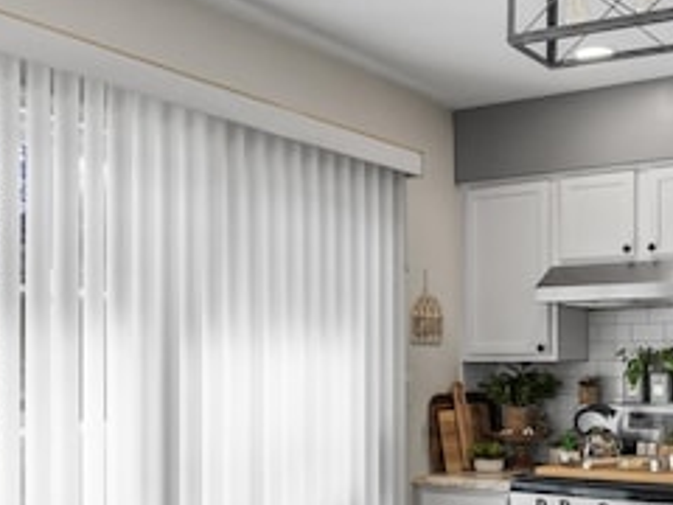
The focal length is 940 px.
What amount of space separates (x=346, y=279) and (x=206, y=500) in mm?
986

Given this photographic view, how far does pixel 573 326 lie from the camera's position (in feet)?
13.3

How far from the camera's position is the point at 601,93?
3.94 meters

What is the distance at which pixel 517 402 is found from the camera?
412cm

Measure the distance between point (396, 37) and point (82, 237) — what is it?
54.5 inches

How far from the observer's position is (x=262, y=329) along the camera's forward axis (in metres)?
3.28

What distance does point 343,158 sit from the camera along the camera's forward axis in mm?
3665

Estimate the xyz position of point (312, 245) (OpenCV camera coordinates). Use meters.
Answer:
(-0.07, -0.02, 3.49)

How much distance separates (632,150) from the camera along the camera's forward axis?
3.82 m

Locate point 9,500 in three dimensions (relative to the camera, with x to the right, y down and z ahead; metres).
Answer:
(-0.82, 0.65, 2.61)

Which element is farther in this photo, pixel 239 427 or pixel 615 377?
pixel 615 377

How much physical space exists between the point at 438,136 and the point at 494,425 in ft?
4.37

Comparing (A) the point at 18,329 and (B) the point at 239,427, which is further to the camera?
(B) the point at 239,427

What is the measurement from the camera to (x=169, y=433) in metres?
2.98

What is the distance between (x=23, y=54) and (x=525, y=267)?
7.23 ft

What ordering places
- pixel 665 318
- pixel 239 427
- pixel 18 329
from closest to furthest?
1. pixel 18 329
2. pixel 239 427
3. pixel 665 318

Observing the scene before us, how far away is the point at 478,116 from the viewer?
4322 mm

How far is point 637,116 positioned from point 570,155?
1.09 ft

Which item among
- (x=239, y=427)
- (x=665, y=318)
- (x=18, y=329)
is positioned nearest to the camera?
(x=18, y=329)

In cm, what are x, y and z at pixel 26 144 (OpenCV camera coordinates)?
(-77, -26, 274)

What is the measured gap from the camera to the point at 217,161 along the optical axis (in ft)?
10.5

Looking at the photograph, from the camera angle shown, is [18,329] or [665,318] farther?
[665,318]

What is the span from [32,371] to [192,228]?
67 centimetres
